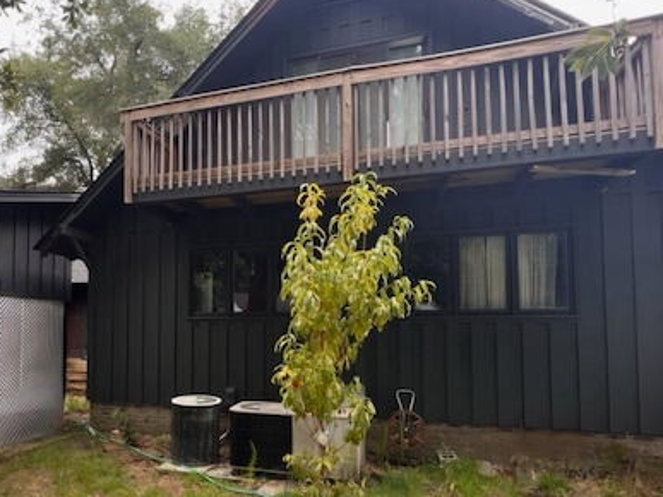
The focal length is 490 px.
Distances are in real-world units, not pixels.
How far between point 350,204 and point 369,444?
411 centimetres

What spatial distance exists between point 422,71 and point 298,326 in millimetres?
3987

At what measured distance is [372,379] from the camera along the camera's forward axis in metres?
6.29

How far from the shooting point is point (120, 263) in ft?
24.2

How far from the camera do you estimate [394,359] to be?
6.30m

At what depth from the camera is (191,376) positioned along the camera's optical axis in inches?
268

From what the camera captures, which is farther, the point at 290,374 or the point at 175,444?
the point at 175,444

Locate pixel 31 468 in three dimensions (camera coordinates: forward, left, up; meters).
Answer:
(5.08, 3.59, -2.64)

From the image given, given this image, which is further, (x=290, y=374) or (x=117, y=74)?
(x=117, y=74)

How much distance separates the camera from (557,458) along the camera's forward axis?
18.9 feet

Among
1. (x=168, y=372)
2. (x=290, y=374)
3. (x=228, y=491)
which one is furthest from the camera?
(x=168, y=372)

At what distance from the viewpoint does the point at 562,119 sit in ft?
17.4

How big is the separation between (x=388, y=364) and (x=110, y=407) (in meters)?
4.37

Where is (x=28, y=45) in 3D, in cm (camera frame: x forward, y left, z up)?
(1767, 1147, 764)

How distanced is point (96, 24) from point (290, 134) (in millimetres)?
15210

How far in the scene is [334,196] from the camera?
6.49 m

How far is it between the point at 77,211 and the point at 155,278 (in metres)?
1.50

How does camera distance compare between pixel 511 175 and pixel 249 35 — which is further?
pixel 249 35

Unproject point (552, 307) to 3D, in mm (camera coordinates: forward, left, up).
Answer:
(6131, -2513, -736)

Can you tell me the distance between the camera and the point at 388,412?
6.18 metres

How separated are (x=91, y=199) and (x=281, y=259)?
2.99m

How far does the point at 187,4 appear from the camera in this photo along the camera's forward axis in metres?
19.4

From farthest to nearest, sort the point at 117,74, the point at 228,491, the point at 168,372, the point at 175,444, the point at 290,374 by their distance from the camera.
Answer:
1. the point at 117,74
2. the point at 168,372
3. the point at 175,444
4. the point at 228,491
5. the point at 290,374
